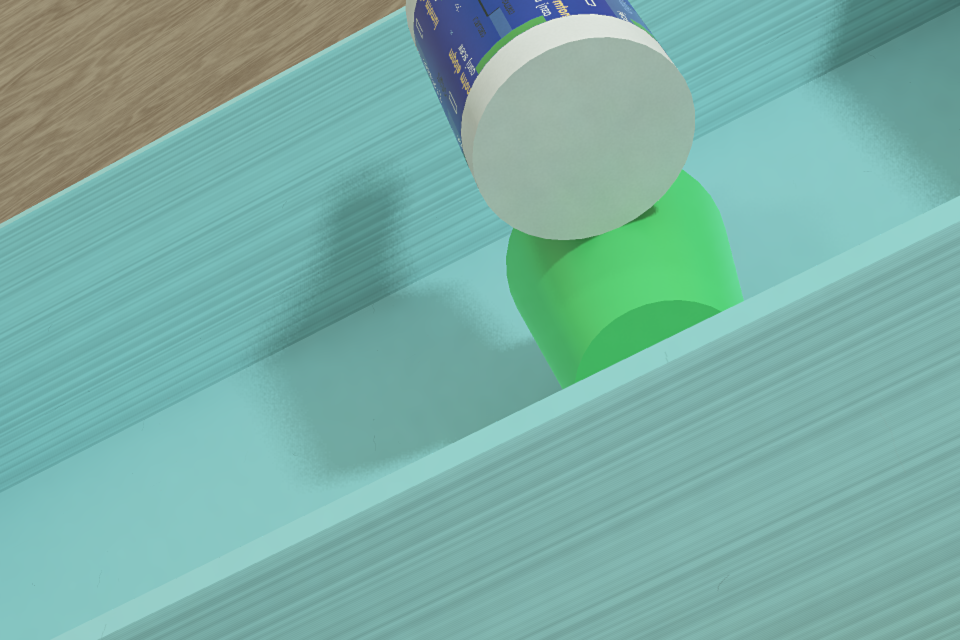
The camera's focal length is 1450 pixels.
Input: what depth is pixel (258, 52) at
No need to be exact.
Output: approximately 369 centimetres
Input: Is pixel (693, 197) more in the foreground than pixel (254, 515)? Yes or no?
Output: yes
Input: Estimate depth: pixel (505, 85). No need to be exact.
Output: approximately 41 centimetres
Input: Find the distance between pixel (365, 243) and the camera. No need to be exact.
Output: approximately 69 centimetres
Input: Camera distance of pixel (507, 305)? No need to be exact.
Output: approximately 62 centimetres
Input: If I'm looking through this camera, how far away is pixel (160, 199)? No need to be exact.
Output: approximately 67 centimetres
